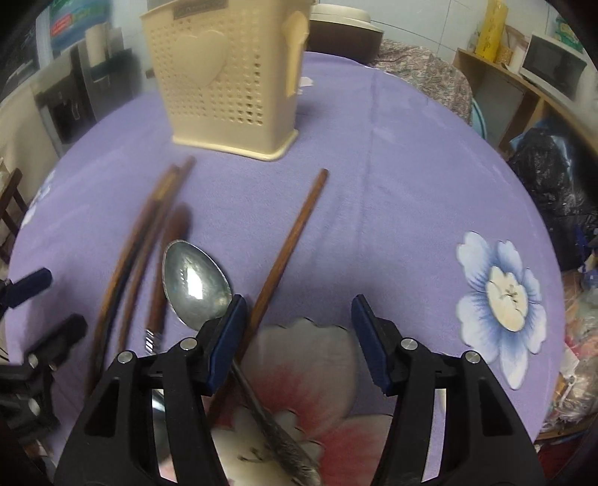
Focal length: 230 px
### please estimate depth for the point at 289,259
Round it.
6 inches

### depth from camera for the point at 469,345
Round it.
4 inches

### The point at 346,360 is how far from the camera? Round it.
4 inches

### Distance from camera to the point at 326,145: does it exceed 19 inches? (yes/no)
No

